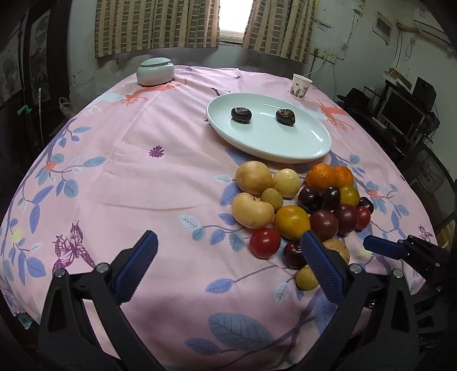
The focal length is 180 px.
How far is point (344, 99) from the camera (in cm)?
106.7
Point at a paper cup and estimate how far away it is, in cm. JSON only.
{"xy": [300, 84], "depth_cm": 49.4}
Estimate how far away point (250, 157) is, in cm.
27.0
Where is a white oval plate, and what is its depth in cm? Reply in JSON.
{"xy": [267, 139], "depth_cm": 30.9}
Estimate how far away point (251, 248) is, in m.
0.161
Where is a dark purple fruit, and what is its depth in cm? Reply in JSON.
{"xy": [332, 195], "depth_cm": 18.2}
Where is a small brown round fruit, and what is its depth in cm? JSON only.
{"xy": [253, 177], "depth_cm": 20.7}
